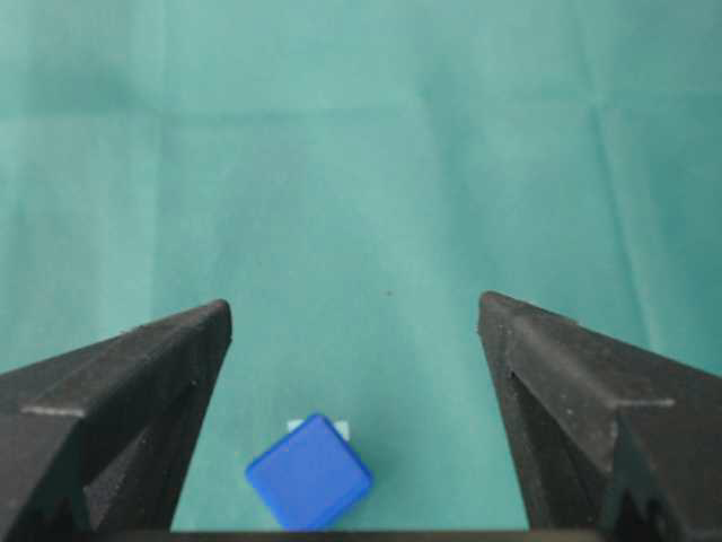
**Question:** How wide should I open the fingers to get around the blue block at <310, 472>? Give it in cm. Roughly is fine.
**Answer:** 4 centimetres

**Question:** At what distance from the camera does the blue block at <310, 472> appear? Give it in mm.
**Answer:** 276 millimetres

